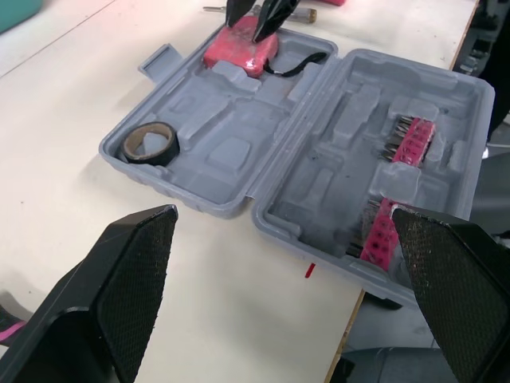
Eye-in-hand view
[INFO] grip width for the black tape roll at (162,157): 4 cm.
